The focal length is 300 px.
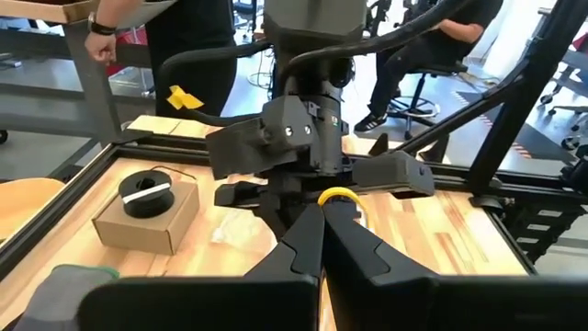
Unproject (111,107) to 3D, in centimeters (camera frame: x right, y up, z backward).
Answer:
(-70.1, 23.2, -112.3)

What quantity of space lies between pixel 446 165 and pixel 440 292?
0.684m

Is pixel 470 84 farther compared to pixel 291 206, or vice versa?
pixel 470 84

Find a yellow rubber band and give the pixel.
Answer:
(339,191)

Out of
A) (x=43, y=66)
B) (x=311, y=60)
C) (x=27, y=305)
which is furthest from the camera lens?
(x=43, y=66)

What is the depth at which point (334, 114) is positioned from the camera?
0.234 metres

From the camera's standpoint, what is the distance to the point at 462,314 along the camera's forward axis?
1.38 inches

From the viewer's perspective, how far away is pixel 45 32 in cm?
151.0

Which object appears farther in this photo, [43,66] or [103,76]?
[43,66]

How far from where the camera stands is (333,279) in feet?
0.280

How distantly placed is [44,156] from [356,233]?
7.968ft

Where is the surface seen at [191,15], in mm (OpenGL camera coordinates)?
(-322, 471, -911)

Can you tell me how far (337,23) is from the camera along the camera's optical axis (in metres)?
0.172

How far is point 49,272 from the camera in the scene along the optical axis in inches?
14.91

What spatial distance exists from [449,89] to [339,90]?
386.1 cm

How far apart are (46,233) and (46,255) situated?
41 mm

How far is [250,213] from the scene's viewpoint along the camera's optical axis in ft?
1.642

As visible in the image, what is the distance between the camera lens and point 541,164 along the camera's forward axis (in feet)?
7.727
